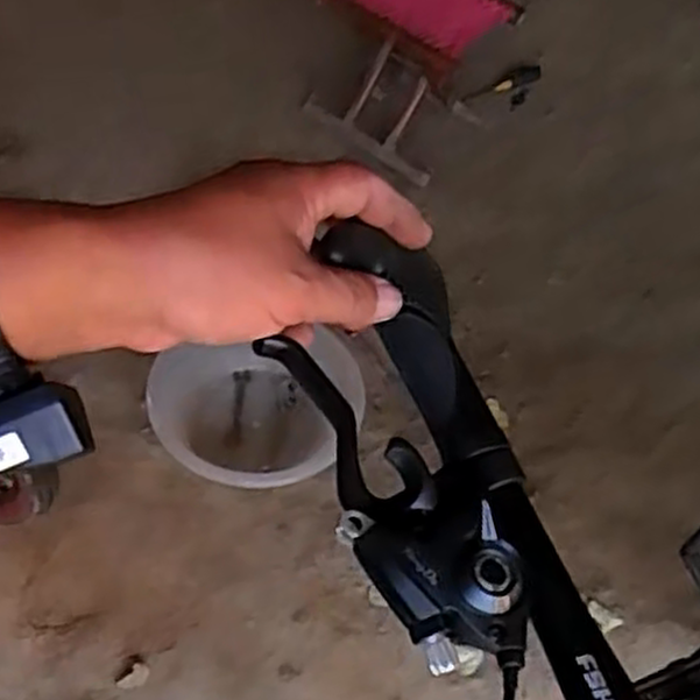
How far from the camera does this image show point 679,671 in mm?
991

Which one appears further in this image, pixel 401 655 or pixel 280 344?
pixel 401 655

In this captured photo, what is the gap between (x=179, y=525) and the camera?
139.8 cm

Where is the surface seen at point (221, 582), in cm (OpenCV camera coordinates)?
(-19.7, 35.8, 135.3)

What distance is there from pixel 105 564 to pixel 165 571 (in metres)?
0.092

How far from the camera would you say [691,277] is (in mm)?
1692

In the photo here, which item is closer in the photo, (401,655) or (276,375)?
(401,655)

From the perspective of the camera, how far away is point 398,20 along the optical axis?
1.576 metres

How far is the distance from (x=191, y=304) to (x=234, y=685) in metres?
1.050

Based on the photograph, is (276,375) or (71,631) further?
(276,375)

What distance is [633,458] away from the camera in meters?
1.507

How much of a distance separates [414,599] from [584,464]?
123.1 cm

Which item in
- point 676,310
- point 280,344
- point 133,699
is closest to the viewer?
point 280,344

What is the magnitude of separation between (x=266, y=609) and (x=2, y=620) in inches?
15.16

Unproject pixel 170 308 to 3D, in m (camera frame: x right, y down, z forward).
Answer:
(-0.069, -0.016, 0.346)

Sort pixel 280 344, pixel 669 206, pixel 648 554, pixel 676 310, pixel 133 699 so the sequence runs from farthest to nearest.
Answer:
pixel 669 206
pixel 676 310
pixel 648 554
pixel 133 699
pixel 280 344

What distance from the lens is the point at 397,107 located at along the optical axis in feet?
6.491

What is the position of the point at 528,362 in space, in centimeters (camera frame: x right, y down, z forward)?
(31.0, 2.5, 159.7)

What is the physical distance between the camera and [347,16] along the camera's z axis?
5.517 feet

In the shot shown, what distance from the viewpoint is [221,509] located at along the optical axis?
1422 mm

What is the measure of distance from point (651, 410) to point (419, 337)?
1231 mm

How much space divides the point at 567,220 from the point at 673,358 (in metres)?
0.327

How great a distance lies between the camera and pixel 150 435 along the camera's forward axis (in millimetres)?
1480
